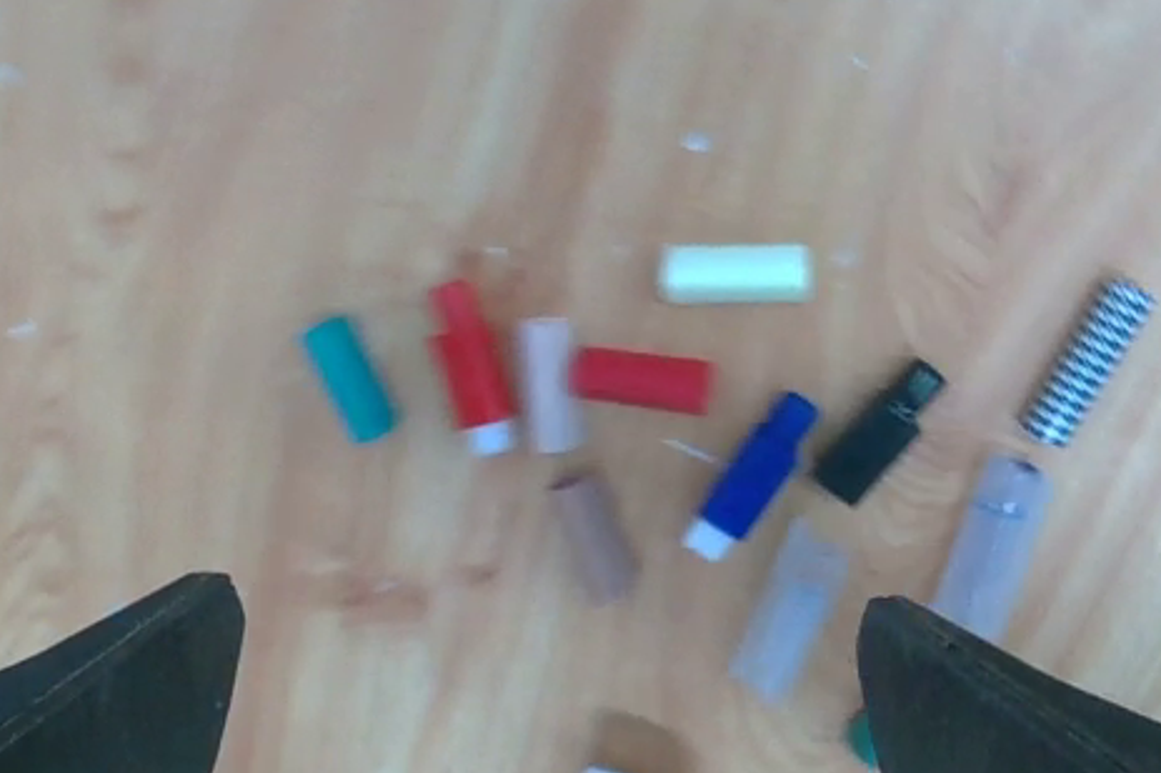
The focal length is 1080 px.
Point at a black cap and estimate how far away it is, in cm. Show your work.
Pixel: (877, 436)
Opposite edges: (828, 491), (937, 370)
Size in pixels = √((937 - 828)² + (491 - 370)²) = 163 px
Real size ≈ 3.4 cm
Distance = focal length × real size / size in pixels = 1080 × 3.4 / 163 = 22.5 cm
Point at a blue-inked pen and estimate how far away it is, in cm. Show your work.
Pixel: (759, 469)
Opposite edges: (699, 553), (809, 401)
Size in pixels = √((809 - 699)² + (553 - 401)²) = 188 px
Real size ≈ 4.2 cm
Distance = focal length × real size / size in pixels = 1080 × 4.2 / 188 = 24.1 cm
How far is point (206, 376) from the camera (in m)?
0.278
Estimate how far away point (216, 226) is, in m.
0.265
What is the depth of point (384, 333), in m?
0.262
